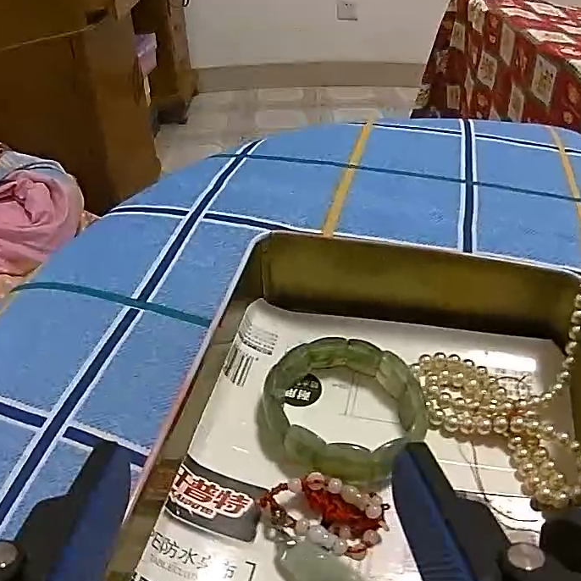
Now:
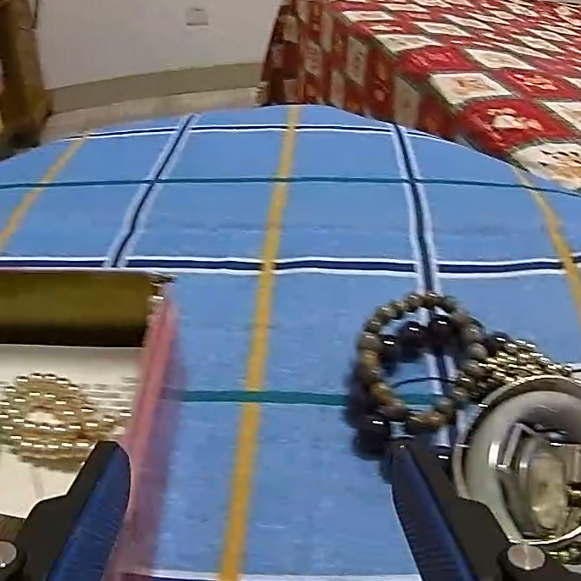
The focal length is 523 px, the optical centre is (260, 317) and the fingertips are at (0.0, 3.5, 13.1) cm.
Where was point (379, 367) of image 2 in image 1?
out of view
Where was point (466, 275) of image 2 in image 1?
out of view
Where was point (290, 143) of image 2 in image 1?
[568, 165]
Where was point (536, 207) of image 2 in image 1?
out of view
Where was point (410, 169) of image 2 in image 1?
out of view
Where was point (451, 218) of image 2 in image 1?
out of view
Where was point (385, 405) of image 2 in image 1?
out of view
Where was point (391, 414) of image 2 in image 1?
out of view
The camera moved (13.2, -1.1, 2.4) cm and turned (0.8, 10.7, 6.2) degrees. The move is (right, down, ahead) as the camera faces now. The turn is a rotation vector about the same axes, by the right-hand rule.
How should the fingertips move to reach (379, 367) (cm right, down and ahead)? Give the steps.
Same point in image 1: out of view, so can't triangulate
Estimated depth: about 19.2 cm
Right of the camera = (x - centre x) * depth / focal length = (379 - 260) * 19.2 / 523 = 4.4 cm
Down from the camera = (y - centre y) * depth / focal length = (367 - 317) * 19.2 / 523 = 1.8 cm
Offset = (right, down, depth) - fingertips = (4.4, 1.8, 19.2) - (0.0, 3.5, 13.1) = (4.4, -1.7, 6.1) cm
Would closing now pinch that exact spot? no
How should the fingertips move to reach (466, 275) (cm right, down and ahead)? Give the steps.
Same point in image 1: out of view, so can't triangulate
Estimated depth: about 24.5 cm
Right of the camera: about 10.2 cm
Down from the camera: about -2.1 cm
Offset = (right, down, depth) - fingertips = (10.2, -2.1, 24.5) - (0.0, 3.5, 13.1) = (10.2, -5.6, 11.4) cm
Would closing now pinch that exact spot? no
